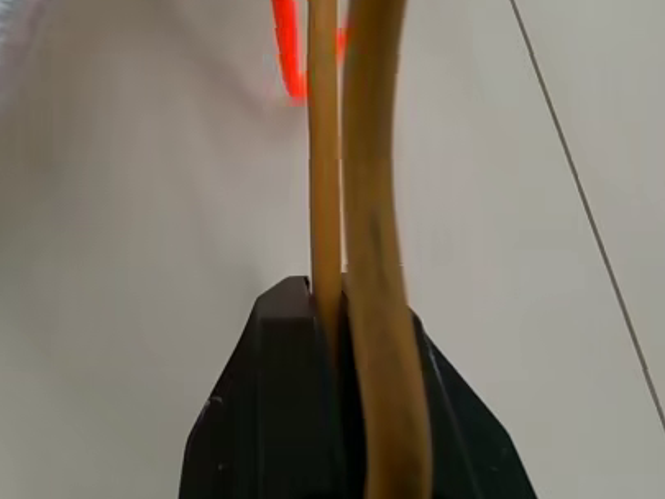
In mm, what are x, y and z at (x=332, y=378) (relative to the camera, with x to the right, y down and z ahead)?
(0, 14, 69)

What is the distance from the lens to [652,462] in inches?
10.07

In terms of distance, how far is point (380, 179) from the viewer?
0.06 meters

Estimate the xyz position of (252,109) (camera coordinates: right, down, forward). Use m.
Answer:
(-0.022, -0.037, 0.171)

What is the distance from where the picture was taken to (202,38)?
16.3 centimetres

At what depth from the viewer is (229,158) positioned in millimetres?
167

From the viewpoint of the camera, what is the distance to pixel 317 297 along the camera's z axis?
7.8cm

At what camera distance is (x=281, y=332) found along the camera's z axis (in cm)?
7.2

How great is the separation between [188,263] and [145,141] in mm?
32

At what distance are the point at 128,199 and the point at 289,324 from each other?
0.299 feet

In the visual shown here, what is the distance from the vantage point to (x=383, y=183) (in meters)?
0.06

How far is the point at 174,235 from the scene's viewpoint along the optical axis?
15.7 cm

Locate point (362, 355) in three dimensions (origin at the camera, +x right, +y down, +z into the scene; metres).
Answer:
(0.003, 0.011, 0.069)

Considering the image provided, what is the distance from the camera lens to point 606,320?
0.825 ft
